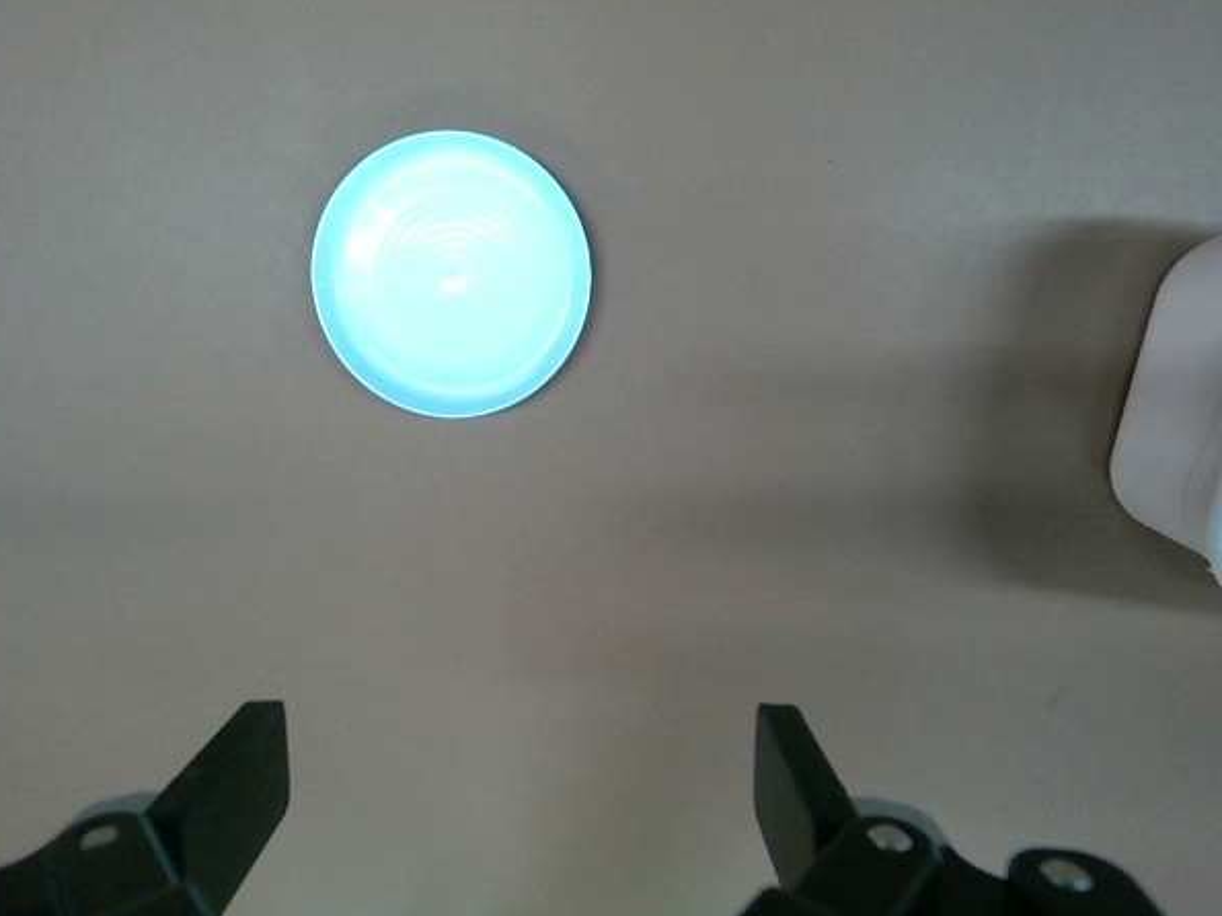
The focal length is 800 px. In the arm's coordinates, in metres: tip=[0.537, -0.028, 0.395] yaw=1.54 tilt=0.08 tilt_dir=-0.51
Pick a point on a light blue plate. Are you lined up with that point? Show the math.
Light blue plate: at (448, 270)
Where the gripper would land: (577, 446)
Offset right in the picture ≈ -0.084 m
Offset up in the picture ≈ 0.123 m
Picture right, in the arm's axes = (cos(yaw), sin(yaw)) = (cos(1.54), sin(1.54)) = (0.031, 1.000)
Picture up, in the arm's axes = (-sin(yaw), cos(yaw)) = (-1.000, 0.031)
Move = offset right * picture right + offset up * picture up = -0.084 * (0.031, 1.000) + 0.123 * (-1.000, 0.031) = (-0.126, -0.080) m
Target = tip + move = (0.537, -0.028) + (-0.126, -0.080) = (0.411, -0.108) m
Distance to move = sqrt((-0.126)^2 + (-0.080)^2) = 0.149 m
Lined up (within 0.02 m)? 0.149 >= 0.02, so no
